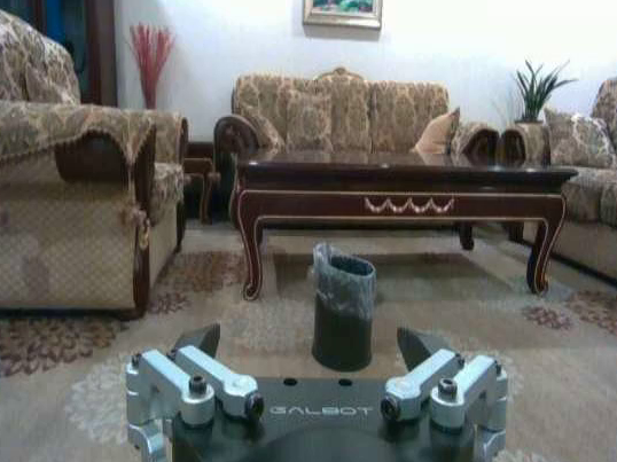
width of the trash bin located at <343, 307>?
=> approx. 0.7 feet
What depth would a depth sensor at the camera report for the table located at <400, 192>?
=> approx. 5.9 feet
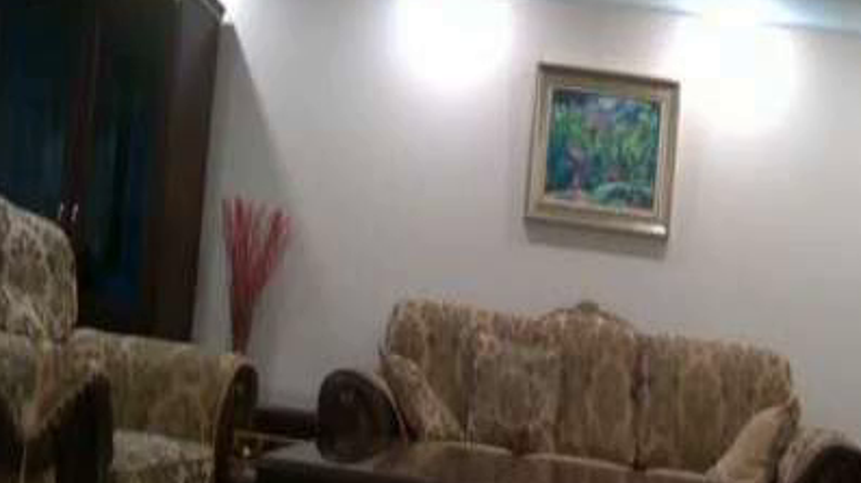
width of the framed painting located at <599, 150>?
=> approx. 2.5 feet
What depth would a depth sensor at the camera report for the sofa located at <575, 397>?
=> approx. 11.2 feet
